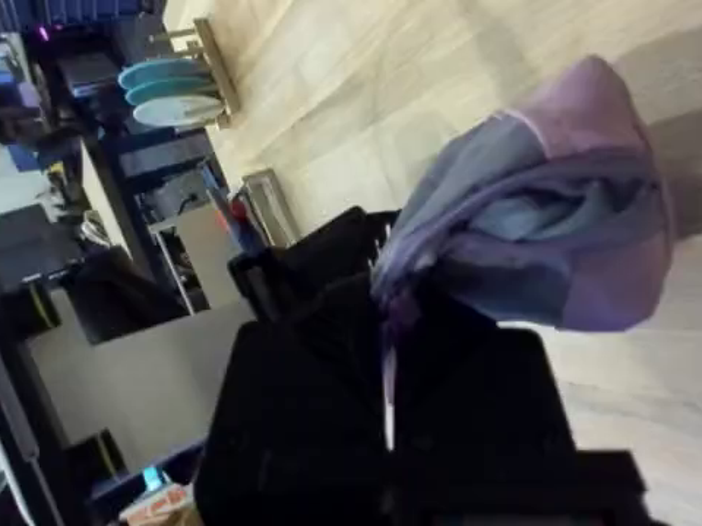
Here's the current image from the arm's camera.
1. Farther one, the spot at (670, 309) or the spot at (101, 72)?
It's the spot at (101, 72).
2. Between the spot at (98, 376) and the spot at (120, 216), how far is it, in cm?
Roughly 177.7 cm in a straight line.
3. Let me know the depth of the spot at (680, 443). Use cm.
Its depth is about 31.4 cm.
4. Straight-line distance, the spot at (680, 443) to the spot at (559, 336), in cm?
Just about 9.6 cm.
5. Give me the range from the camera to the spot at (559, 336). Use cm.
37.0 cm from the camera.
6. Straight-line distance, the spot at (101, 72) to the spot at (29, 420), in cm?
I get 578.3 cm.
